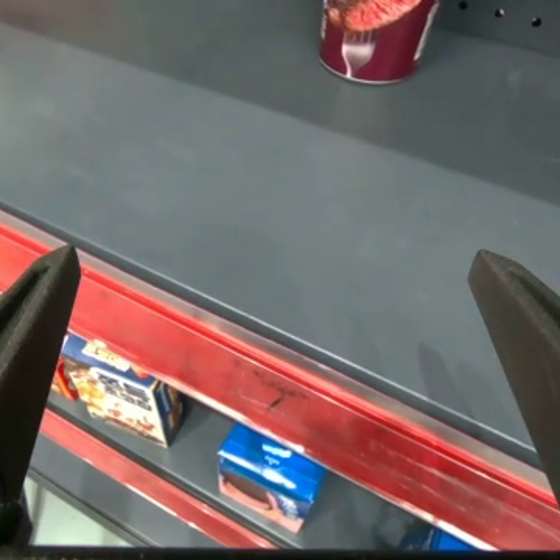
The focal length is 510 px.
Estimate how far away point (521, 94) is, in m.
0.360
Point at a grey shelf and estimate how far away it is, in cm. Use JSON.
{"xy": [260, 203], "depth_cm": 28.8}
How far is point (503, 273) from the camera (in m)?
0.109
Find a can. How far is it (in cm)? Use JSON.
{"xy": [378, 36], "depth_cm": 32.4}
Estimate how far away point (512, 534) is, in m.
0.214
